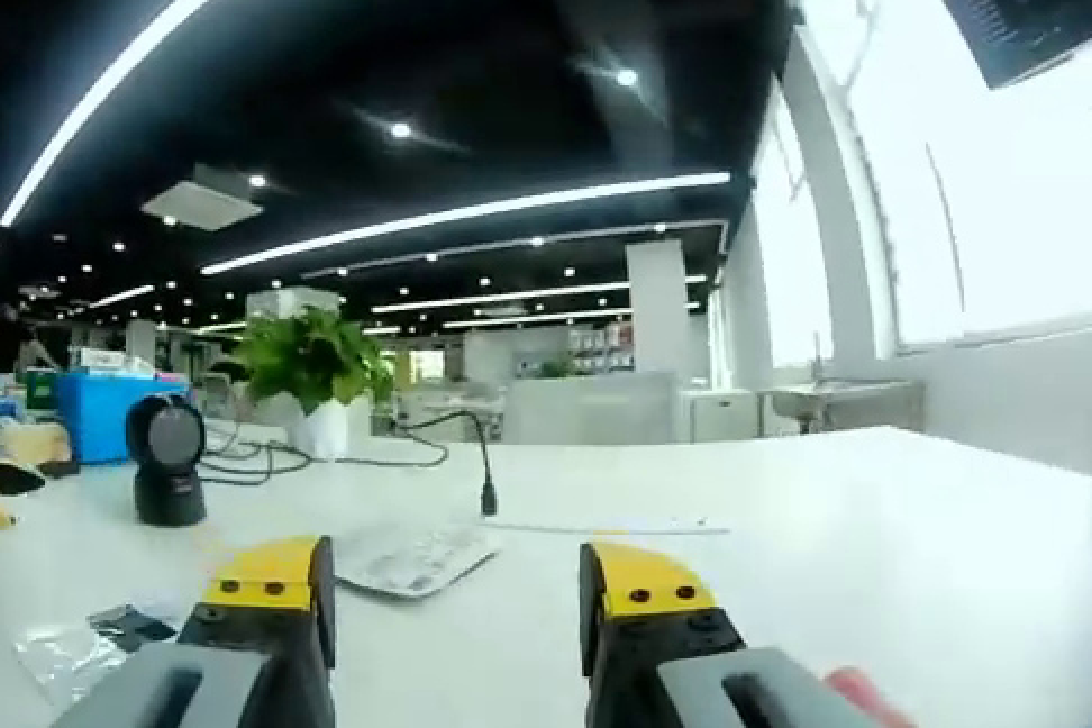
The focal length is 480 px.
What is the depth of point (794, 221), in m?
2.733
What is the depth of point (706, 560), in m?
0.311
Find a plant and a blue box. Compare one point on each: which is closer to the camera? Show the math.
Plant: at (311, 356), depth ≈ 88.6 cm
Blue box: at (97, 401), depth ≈ 56.9 cm
Depths: 56.9 < 88.6
Closer: blue box
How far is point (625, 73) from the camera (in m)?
2.684
